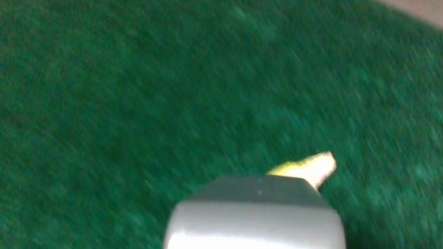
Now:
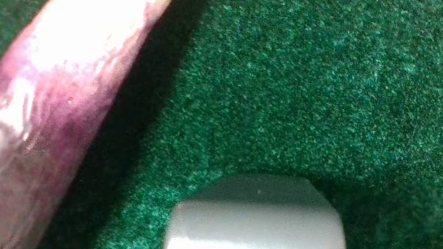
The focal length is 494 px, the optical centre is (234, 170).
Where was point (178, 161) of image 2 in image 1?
out of view
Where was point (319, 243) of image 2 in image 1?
moved
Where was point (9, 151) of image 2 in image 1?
out of view
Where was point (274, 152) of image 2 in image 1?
out of view
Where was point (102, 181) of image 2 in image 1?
out of view
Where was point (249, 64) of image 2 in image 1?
hidden
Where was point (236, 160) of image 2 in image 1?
out of view
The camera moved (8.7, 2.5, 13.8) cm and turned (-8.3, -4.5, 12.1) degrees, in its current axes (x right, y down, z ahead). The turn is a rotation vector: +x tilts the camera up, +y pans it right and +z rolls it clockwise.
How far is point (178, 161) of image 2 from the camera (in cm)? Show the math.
In image 1: out of view, so can't triangulate
Depth: about 19.6 cm
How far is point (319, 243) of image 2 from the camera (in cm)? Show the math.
In image 1: it moved, so can't triangulate
Depth: about 9.8 cm
